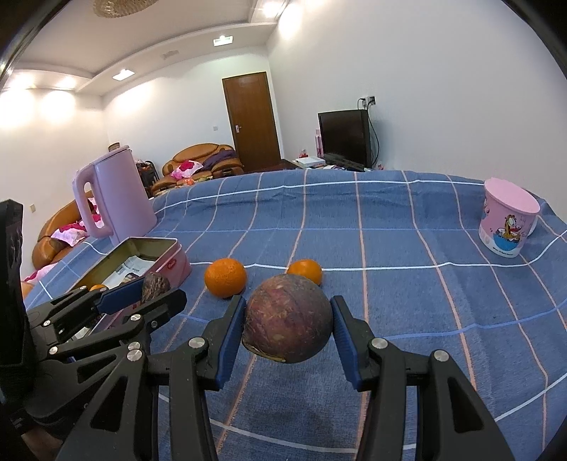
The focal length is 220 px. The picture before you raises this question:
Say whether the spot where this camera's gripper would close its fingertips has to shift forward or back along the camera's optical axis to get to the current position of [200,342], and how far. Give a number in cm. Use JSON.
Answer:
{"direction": "back", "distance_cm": 5.7}

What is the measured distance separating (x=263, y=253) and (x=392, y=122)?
1.422 meters

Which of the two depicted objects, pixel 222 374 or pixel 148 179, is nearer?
pixel 222 374

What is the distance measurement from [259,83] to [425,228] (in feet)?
14.721

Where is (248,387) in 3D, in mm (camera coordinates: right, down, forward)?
(-28, 108, 137)

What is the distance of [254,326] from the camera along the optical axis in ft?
0.317

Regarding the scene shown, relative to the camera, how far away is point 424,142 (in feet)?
3.195

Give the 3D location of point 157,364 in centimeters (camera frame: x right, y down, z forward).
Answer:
(-4.7, 4.5, 6.1)

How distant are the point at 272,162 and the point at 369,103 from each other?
10.425ft

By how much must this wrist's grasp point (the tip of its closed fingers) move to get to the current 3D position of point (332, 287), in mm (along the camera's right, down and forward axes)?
(47, 8, 87)

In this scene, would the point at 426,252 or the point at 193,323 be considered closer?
the point at 193,323

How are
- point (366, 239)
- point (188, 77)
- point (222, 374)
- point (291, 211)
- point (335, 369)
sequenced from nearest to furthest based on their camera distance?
point (222, 374), point (335, 369), point (366, 239), point (291, 211), point (188, 77)

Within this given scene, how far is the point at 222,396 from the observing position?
0.130 metres

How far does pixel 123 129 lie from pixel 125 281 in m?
4.634

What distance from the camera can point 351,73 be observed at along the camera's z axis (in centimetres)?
132.3

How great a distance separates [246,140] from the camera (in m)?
3.902

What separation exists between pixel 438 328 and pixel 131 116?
16.157 ft

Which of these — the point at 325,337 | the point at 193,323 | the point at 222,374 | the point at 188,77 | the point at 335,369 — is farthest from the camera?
the point at 188,77

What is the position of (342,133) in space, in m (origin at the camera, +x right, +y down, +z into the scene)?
(0.466, -0.905, 1.584)

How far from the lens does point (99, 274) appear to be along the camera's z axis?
250 mm

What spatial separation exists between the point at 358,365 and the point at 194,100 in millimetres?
4543

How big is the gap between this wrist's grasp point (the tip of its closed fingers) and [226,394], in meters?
0.090

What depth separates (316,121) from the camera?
7.516 feet

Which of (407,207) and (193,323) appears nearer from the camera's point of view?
(193,323)

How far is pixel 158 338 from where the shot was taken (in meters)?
0.181

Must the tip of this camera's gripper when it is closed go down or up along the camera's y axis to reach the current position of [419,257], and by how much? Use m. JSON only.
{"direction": "up", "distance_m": 0.021}

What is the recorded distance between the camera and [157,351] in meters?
0.167
